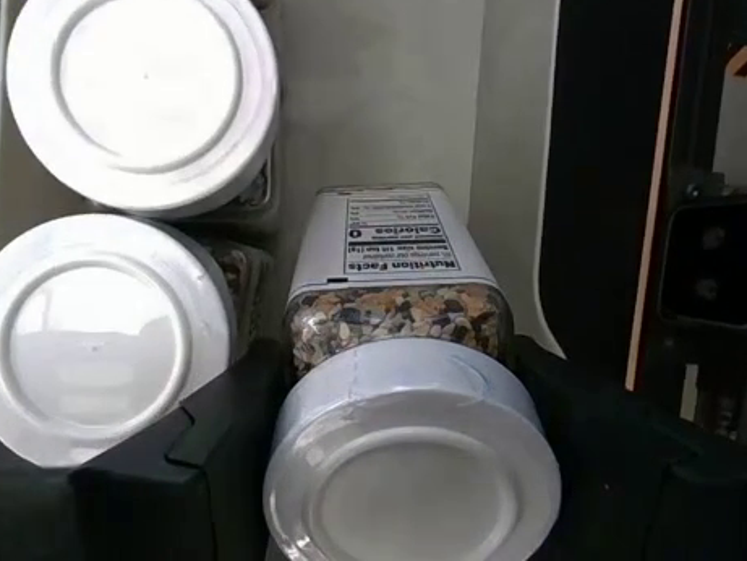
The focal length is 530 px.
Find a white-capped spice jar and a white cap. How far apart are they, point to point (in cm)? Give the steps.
White-capped spice jar: at (143, 72), depth ≈ 8.5 cm
White cap: at (98, 325), depth ≈ 8.4 cm
Difference across the image ≈ 4.2 cm
Depth difference = 8.5 - 8.4 = 0.1 cm
Distance = sqrt(difference across the image^2 + depth difference^2) = sqrt(4.2^2 + 0.1^2) = 4.2 cm
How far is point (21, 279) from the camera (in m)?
0.086
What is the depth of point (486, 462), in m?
0.072
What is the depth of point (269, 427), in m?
0.081
